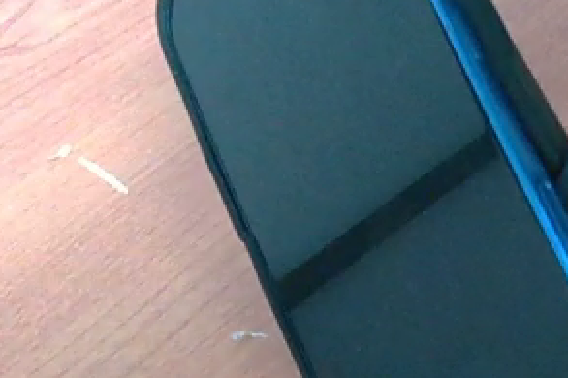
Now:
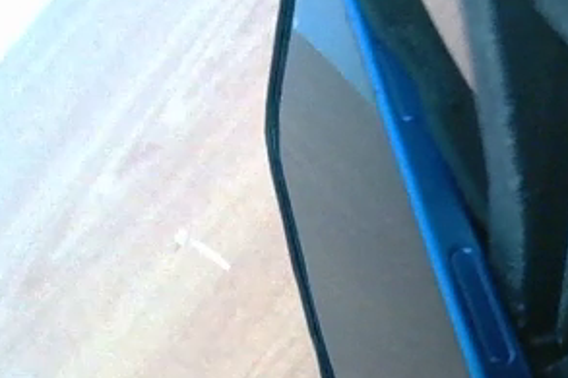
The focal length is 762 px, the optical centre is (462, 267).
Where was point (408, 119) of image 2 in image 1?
moved
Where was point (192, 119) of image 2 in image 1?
[75, 29]
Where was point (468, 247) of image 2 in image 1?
moved
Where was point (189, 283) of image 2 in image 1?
[74, 199]
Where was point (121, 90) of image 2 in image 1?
out of view
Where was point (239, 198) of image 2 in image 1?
[139, 126]
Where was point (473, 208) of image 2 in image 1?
moved
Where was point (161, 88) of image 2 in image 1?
out of view
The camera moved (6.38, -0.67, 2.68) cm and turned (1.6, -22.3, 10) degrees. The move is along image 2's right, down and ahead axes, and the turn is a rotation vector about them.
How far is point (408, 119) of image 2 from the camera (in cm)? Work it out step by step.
Match in image 1: it moved, so can't triangulate
Depth by eye ≈ 11.4 cm
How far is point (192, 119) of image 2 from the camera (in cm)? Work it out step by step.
Match in image 1: (75, 29)
Lens distortion: small
Without the rotation = (75, 29) rotated by (-1.6, 22.3, -10) degrees = (372, 116)
Disparity in x = 372 - 192 = 180 px
Pixels from centre = 372 - 462 = -90 px
Depth = (focal length × move right - pixels from centre × move ahead) / disparity = (762 × 6.38 - (-90) × 2.68) / 180 = (4861.56 - (-241.2)) / 180 = 5102.76 / 180 = 28.3 cm
